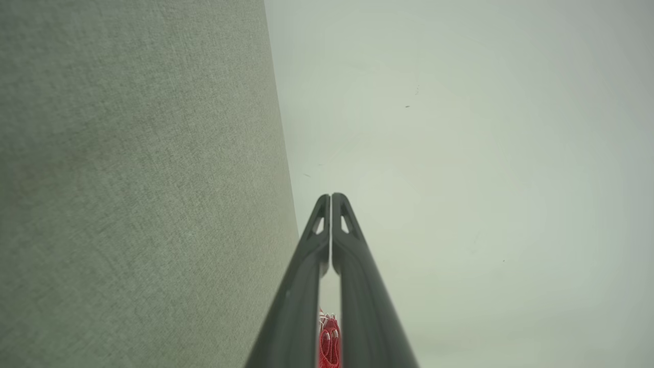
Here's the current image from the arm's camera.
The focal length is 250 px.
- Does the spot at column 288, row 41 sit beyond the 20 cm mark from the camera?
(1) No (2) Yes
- (2) Yes
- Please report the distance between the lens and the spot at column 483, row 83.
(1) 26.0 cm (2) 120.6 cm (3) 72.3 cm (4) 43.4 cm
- (4) 43.4 cm
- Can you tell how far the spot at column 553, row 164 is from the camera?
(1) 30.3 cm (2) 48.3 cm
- (2) 48.3 cm
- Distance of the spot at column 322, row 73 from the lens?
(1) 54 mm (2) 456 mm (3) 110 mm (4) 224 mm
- (2) 456 mm
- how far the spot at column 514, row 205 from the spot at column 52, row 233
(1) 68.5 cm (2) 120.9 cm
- (1) 68.5 cm
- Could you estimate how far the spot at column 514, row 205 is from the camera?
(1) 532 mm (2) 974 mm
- (1) 532 mm
